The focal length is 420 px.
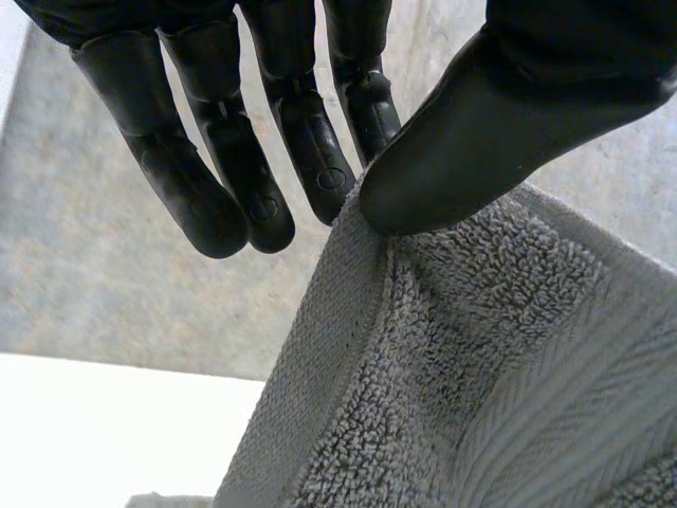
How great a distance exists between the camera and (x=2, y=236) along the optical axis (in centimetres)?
56.1

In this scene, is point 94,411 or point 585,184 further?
point 585,184

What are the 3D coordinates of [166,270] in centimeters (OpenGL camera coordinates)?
(-26.4, -2.0, -63.3)

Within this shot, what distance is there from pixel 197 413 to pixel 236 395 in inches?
3.77

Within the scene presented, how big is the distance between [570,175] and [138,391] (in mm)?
919

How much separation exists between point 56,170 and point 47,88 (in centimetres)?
11.4

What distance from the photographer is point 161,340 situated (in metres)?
0.634

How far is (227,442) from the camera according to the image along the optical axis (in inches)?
17.43

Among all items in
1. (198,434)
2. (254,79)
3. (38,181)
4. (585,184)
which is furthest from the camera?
(585,184)

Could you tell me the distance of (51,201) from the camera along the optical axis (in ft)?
1.897

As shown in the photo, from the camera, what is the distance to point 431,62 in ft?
2.530

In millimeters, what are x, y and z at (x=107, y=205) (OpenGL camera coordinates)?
(-339, 75, -602)

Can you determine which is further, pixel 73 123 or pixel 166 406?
pixel 73 123

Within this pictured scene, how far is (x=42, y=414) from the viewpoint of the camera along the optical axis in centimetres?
41.9

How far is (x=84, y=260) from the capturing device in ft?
1.952

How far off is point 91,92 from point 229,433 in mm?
508

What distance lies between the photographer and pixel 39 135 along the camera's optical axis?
57.1 cm

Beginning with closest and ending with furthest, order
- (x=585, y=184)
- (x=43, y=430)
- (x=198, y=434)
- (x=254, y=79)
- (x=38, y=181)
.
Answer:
1. (x=43, y=430)
2. (x=198, y=434)
3. (x=38, y=181)
4. (x=254, y=79)
5. (x=585, y=184)

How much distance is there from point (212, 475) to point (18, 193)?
474mm

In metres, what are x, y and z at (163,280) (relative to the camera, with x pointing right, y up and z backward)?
(-0.269, -0.036, -0.632)

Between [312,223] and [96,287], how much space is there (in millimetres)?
342

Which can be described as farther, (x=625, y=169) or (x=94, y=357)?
(x=625, y=169)

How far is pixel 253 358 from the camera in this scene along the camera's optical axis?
0.683 meters
